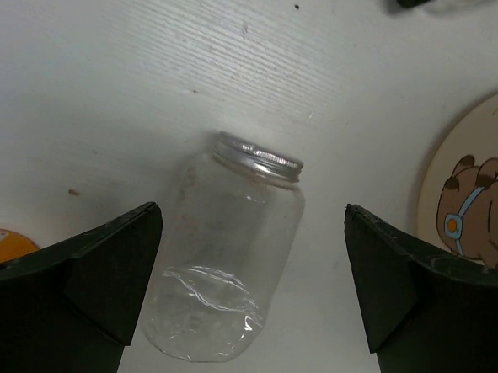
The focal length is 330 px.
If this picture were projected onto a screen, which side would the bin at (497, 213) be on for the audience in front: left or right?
Right
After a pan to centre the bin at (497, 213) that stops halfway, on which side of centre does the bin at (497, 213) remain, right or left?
Right
